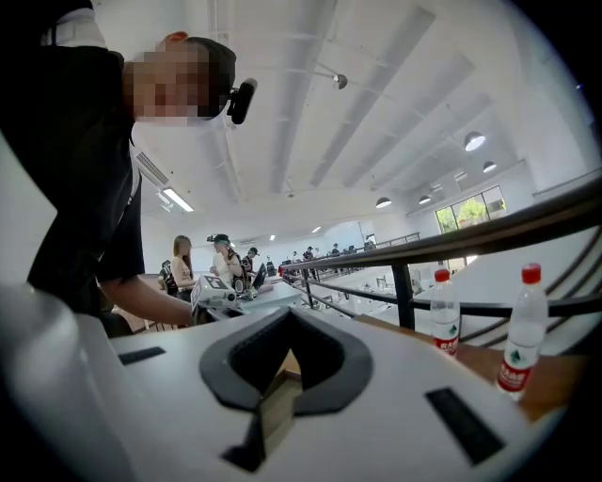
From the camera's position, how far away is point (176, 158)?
2.23 m

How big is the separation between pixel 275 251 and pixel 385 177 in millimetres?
4999

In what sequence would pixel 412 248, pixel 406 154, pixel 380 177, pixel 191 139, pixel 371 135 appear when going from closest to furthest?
pixel 412 248 < pixel 191 139 < pixel 371 135 < pixel 406 154 < pixel 380 177

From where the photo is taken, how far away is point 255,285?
163.7cm

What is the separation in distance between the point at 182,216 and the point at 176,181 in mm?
1591

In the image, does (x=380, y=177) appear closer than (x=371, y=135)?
No

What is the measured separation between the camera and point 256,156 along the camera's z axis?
308.0 centimetres

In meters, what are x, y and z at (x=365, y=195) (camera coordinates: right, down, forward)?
(2.730, -1.791, 5.164)

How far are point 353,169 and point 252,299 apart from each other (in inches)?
188.00

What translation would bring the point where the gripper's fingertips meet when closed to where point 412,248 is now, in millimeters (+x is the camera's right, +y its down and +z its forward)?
(413, -27, 311)

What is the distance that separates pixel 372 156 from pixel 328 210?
227.2 cm

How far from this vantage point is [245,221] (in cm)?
447.7

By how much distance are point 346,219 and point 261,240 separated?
305.4 cm

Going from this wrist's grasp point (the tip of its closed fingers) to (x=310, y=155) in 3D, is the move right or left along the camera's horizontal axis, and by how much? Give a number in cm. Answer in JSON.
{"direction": "right", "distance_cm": 40.7}

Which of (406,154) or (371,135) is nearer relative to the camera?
(371,135)

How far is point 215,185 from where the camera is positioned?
11.661 ft

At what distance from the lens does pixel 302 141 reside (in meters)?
3.03

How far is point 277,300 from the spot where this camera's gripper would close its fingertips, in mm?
1311

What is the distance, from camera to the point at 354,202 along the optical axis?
5.05m

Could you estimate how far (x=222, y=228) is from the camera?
4301 mm

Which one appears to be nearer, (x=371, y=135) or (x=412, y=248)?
(x=412, y=248)

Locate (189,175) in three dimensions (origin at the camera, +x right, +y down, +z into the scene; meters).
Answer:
(-2.607, -1.593, 2.829)

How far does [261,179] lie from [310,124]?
2.05 metres

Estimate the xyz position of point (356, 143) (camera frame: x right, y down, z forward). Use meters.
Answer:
(1.609, -2.617, 3.241)

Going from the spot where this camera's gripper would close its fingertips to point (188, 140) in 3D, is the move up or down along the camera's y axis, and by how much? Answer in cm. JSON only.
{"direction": "up", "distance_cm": 197.4}

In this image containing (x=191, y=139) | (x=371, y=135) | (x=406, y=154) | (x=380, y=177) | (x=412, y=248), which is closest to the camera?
(x=412, y=248)

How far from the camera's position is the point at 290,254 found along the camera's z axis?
4.78 metres
